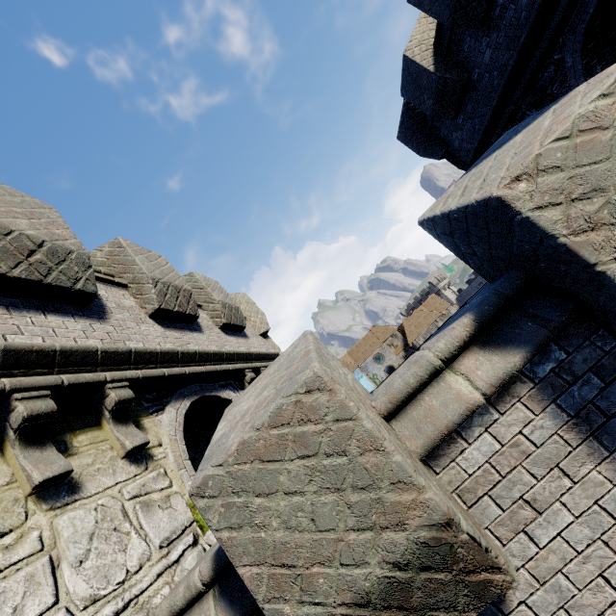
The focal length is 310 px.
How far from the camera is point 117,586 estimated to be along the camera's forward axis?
266cm

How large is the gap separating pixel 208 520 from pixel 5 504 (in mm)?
1797

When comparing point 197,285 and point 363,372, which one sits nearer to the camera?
point 197,285

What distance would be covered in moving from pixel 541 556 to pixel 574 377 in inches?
49.2

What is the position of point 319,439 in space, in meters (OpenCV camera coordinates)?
(0.07, 0.88, 2.07)

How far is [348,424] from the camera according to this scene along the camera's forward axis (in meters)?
2.04

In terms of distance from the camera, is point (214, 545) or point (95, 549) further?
point (214, 545)

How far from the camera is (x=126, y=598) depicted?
265 cm

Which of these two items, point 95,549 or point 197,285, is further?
point 197,285

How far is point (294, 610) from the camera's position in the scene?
1947 mm

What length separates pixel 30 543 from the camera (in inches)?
96.2

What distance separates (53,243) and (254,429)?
3.93 meters

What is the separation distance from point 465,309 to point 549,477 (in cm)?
142

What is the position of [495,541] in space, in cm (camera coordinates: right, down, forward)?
(133, 166, 219)

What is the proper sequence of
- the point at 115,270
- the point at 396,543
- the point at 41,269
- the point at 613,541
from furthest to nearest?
the point at 115,270 → the point at 41,269 → the point at 613,541 → the point at 396,543

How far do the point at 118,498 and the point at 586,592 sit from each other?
4020 mm

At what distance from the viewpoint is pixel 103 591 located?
2.56 m

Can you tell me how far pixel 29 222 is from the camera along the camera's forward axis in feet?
13.0

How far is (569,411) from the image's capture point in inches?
86.5

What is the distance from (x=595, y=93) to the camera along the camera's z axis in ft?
6.61

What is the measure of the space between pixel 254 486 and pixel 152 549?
197 cm

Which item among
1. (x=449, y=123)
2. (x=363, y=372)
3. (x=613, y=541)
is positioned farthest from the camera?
(x=363, y=372)

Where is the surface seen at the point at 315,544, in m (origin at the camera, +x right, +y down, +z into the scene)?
(0.05, 1.52, 1.98)
